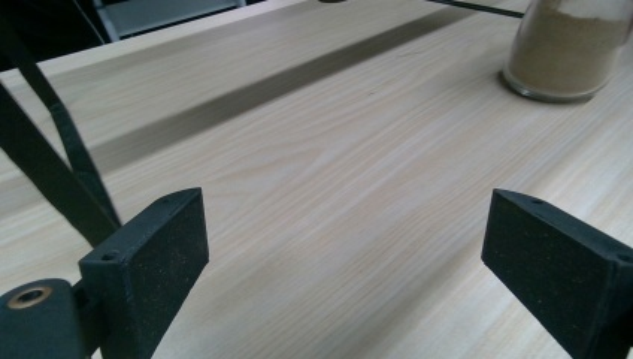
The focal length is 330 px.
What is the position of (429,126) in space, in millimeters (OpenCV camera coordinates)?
(73, -34, 209)

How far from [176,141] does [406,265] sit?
15.7cm

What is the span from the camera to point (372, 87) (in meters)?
0.25

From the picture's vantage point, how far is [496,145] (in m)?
0.19

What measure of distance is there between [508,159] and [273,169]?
0.13 metres

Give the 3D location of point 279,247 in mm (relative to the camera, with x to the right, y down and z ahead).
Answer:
(-16, 30, 145)

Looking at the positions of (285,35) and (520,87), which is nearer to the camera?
(520,87)

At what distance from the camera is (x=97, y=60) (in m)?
0.32

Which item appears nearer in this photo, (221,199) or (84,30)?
(221,199)

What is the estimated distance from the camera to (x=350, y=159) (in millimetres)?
187

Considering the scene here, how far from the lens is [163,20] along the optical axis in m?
1.68

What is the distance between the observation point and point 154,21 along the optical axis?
5.431ft

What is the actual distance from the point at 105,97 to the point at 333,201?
0.22 meters

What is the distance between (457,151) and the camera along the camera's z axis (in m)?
0.19

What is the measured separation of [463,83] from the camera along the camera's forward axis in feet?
0.83

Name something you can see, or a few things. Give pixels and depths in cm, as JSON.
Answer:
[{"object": "white-lidded jar", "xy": [568, 48], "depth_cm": 20.4}]

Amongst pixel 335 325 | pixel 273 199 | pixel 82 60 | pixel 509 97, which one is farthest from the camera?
pixel 82 60

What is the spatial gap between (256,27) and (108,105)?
0.20m
